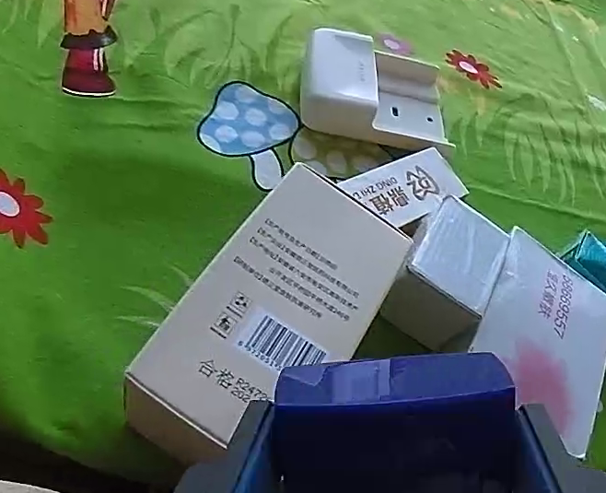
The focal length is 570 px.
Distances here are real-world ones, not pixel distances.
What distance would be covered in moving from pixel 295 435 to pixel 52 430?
109 millimetres

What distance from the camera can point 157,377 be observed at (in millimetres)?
145

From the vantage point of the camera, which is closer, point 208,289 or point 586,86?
point 208,289

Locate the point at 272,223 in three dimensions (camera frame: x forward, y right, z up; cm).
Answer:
(18.2, -1.0, 0.7)

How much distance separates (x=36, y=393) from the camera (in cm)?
17.6

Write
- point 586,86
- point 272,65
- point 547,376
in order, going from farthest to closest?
point 586,86
point 272,65
point 547,376

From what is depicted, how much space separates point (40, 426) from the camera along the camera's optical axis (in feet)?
0.56

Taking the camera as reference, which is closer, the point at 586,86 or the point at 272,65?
the point at 272,65

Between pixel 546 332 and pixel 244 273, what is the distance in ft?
0.42

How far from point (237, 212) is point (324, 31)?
116 millimetres

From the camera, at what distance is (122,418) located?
18.4 centimetres

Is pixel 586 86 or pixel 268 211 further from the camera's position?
pixel 586 86

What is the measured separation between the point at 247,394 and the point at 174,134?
0.14 meters

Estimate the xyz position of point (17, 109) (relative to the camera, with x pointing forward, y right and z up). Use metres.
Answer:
(0.220, -0.126, 0.059)

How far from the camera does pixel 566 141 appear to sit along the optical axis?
35.2 cm

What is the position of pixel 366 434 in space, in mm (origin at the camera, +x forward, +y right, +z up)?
(108, 12, -37)

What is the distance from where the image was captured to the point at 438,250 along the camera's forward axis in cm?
21.1

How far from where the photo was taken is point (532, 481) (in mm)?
90

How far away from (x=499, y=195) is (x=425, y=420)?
221 millimetres

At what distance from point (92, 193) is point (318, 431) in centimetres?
15.6

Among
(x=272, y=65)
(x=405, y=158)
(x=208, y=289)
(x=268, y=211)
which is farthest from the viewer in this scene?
(x=272, y=65)

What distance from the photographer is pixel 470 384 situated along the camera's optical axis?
10.8 cm

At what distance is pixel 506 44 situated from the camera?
15.52 inches
